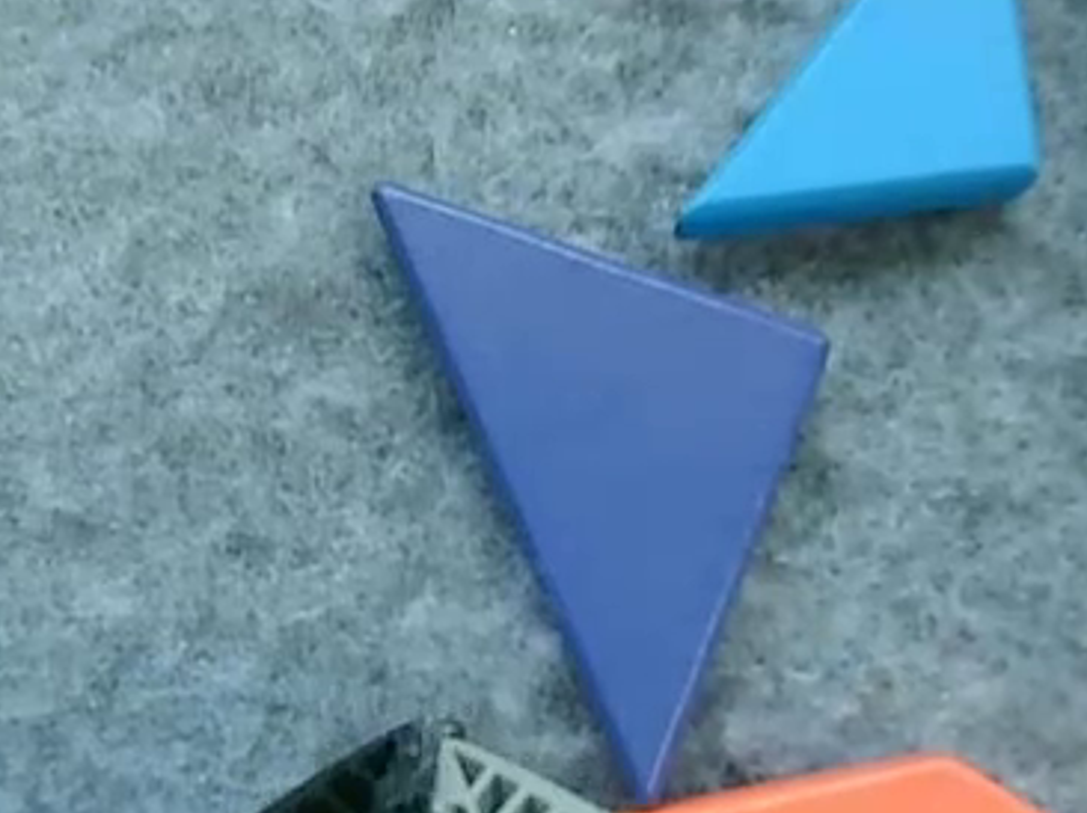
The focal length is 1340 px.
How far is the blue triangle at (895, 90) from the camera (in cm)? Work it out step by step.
Real size ≈ 2.3 cm
Edge pixels: (827, 36), (1020, 190)
Size in pixels = sqrt((1020 - 827)^2 + (190 - 36)^2) = 247 px
Depth = focal length * real size / size in pixels = 1340 * 2.3 / 247 = 12.5 cm
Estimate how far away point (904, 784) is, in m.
0.122
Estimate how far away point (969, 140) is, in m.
0.126
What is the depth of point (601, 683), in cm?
12.5
